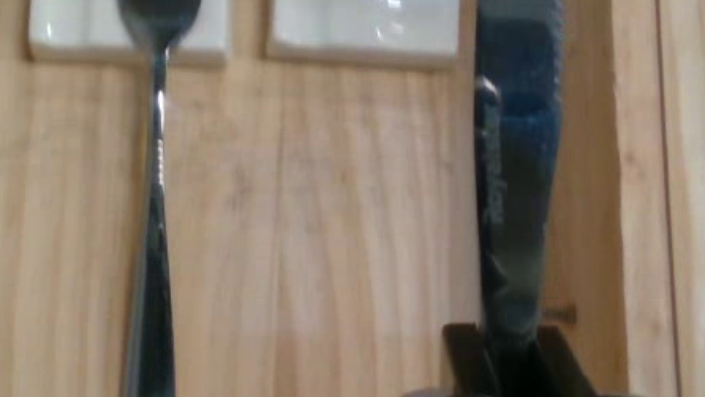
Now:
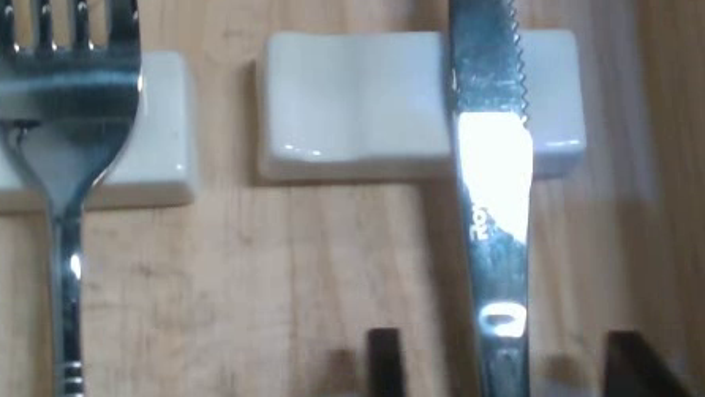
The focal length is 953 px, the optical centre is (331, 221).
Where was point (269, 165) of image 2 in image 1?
[273, 48]
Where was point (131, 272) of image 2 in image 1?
[189, 105]
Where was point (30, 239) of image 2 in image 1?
[133, 81]
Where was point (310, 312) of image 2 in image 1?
[292, 136]
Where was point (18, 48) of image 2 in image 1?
out of view
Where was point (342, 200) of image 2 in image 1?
[316, 73]
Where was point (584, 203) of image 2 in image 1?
[461, 86]
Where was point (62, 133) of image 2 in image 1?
[157, 18]
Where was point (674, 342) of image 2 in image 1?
hidden
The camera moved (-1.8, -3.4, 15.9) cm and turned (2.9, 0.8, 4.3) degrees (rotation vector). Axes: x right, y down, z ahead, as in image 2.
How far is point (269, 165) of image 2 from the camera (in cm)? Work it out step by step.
Same point in image 1: (273, 48)
Lens distortion: small
Without the rotation = (273, 48) rotated by (-2.9, -0.8, -4.3) degrees = (249, 103)
Disparity in y = 103 − 165 = -62 px
Pixels from centre = 103 − 221 = -118 px
Depth = (focal length × move down − pixels from centre × move ahead) ÷ disparity = (953 × (-3.4) − (-118) × 15.9) ÷ (-62) = (-3240.2 − (-1876.2)) ÷ (-62) = -1364 ÷ (-62) = 22.0 cm
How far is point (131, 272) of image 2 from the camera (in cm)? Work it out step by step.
Same point in image 1: (189, 105)
Lens distortion: small
Without the rotation = (189, 105) rotated by (-2.9, -0.8, -4.3) degrees = (170, 165)
Disparity in y = 165 − 272 = -107 px
Pixels from centre = 165 − 221 = -56 px
Depth = (focal length × move down − pixels from centre × move ahead) ÷ disparity = (953 × (-3.4) − (-56) × 15.9) ÷ (-107) = (-3240.2 − (-890.4)) ÷ (-107) = -2349.8 ÷ (-107) = 22.0 cm
